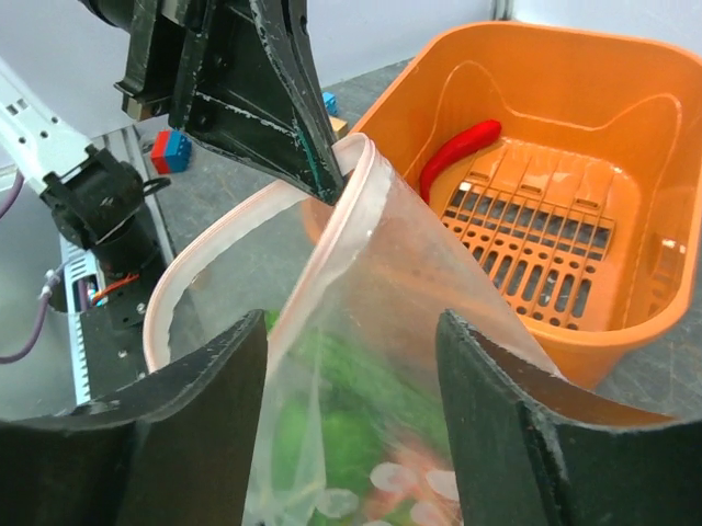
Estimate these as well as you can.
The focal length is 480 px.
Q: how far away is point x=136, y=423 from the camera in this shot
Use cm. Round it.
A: About 6 centimetres.
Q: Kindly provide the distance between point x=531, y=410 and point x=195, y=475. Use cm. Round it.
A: Close to 6 centimetres.
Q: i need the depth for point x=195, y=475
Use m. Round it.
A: 0.08 metres from the camera.
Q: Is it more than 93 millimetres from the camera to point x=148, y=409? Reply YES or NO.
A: NO
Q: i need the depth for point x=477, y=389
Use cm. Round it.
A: Estimated at 10 centimetres.
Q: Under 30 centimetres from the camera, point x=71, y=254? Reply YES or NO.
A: NO
